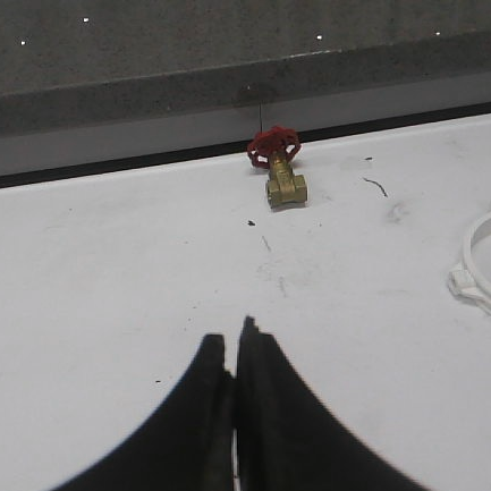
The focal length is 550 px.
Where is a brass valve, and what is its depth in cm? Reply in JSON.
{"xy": [279, 144], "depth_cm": 51.8}
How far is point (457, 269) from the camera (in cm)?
41.4
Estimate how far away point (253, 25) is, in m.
0.569
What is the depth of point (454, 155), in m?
0.544
